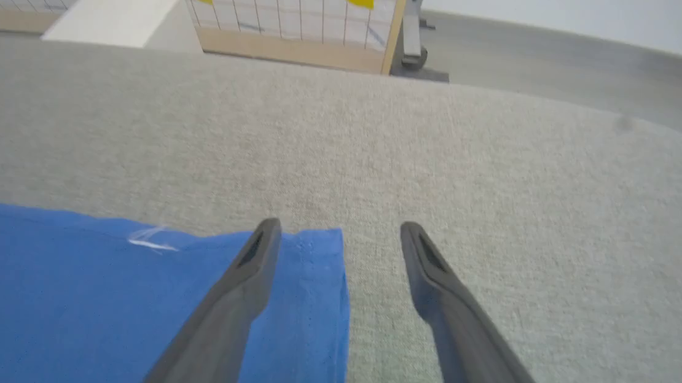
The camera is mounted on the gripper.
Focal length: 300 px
> What distance is the white box at <114, 17> from the camera at in cm?
~59.3 cm
> What distance is the surface at <150, 28> from the camera at in cm?
~57.7 cm
> What distance is the surface at <658, 90> from the camera at in cm?
~79.1 cm
> What distance is the surface at <31, 368> from the camera at in cm?
~10.9 cm
> What distance is the surface at <94, 224> from the camera at in cm?
~14.3 cm
> What distance is the surface at <387, 283> from the camera at in cm?
~14.3 cm
> Please compare the surface at <433, 37> and the surface at <406, 315> and say which is nearer to the camera.
the surface at <406, 315>
> dist the surface at <150, 28> to the surface at <31, 368> in cm?
~65.5 cm
